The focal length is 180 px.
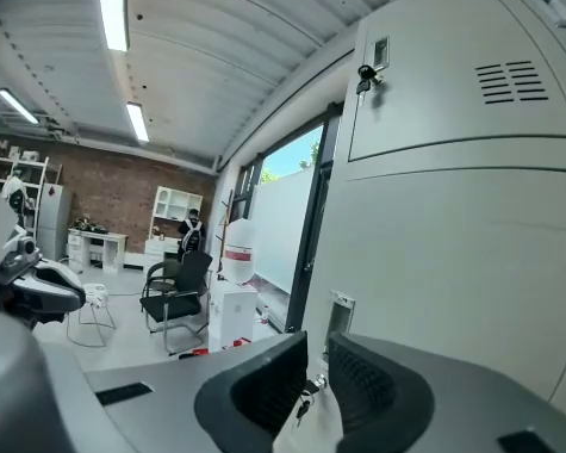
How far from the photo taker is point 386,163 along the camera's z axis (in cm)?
19.4

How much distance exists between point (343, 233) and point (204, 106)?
315.4 cm

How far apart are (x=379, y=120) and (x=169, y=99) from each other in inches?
129.81

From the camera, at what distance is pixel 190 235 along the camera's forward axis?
128.24 inches

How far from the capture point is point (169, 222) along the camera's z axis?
417.9 cm

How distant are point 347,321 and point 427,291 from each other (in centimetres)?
10.5

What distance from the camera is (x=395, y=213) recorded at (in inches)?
6.80

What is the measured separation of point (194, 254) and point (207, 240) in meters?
2.233

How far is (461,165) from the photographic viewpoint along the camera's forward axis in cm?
11.8

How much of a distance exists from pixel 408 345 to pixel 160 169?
5259mm

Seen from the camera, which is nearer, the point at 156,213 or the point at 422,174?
the point at 422,174

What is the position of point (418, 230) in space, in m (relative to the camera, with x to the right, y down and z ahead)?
(0.132, 0.002, 0.146)

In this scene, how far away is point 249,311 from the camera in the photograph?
1.397 meters

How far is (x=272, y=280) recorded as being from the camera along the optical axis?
2045 mm

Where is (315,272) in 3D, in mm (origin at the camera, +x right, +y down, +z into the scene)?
(48, 70, 265)

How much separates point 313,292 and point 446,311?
0.180m

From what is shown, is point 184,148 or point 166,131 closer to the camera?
point 166,131

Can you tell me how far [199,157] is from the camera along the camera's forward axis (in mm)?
4346

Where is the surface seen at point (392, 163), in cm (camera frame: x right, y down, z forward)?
(12.8, -7.8, 18.6)

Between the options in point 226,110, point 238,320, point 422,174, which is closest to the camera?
point 422,174

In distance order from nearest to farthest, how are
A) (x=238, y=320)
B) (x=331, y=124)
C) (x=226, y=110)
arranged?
(x=238, y=320), (x=331, y=124), (x=226, y=110)

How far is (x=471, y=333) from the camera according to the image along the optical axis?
0.082m

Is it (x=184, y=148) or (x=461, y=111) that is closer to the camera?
(x=461, y=111)
